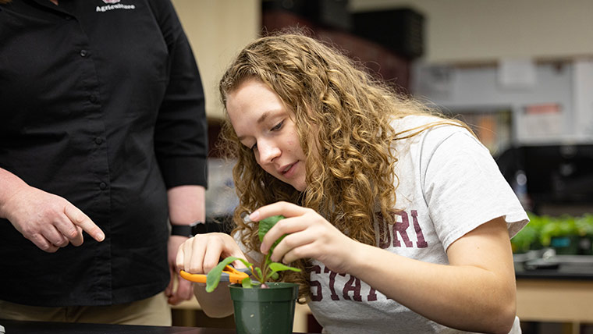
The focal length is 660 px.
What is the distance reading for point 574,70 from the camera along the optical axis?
541cm

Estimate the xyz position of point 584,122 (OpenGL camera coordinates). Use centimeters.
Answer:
(237, 37, -539)

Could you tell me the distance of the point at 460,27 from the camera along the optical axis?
567cm

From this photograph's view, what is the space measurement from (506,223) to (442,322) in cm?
19

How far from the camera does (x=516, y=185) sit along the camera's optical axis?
4301 millimetres

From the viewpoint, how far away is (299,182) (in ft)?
3.60

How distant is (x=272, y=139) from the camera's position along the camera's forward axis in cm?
106

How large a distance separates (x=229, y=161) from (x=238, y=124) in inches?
11.4

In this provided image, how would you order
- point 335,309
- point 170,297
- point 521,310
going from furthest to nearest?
point 521,310 > point 170,297 > point 335,309

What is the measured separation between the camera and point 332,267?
83cm

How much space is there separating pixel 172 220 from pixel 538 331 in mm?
2202

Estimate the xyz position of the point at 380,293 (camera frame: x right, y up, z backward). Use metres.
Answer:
(0.12, -0.19, -0.97)

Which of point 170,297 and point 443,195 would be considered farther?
point 170,297

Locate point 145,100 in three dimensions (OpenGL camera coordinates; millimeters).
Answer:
(-321, 142, -1396)

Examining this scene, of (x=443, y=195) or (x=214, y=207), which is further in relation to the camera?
(x=214, y=207)

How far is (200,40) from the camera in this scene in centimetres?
351

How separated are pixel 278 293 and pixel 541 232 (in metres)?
1.86

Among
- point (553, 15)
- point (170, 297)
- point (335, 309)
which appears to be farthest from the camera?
point (553, 15)

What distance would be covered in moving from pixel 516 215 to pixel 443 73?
4998 mm

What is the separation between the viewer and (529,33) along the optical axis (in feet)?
18.0

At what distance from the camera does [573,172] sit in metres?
4.17

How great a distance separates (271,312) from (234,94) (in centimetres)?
41
